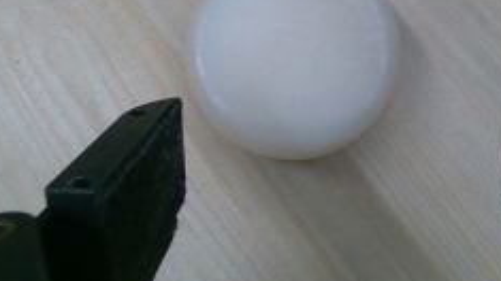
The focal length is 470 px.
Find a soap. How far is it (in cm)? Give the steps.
Location: (295, 50)
Edges: (192, 53), (397, 53)
Span in pixels = 397 - 192 = 205 px
Physical span ≈ 6.1 cm
Depth = focal length * physical span / span in pixels = 470 * 6.1 / 205 = 14.0 cm
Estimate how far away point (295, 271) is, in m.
0.161
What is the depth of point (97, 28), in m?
0.172
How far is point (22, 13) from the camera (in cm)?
17.2
